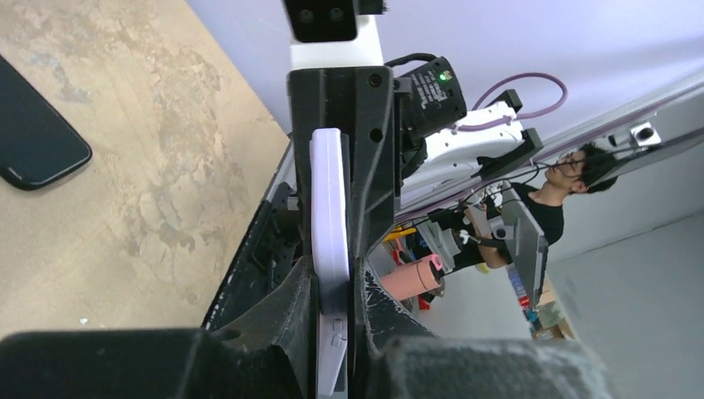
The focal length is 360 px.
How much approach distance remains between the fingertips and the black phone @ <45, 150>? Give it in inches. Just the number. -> 6.1
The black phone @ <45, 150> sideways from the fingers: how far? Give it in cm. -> 25.8 to the left
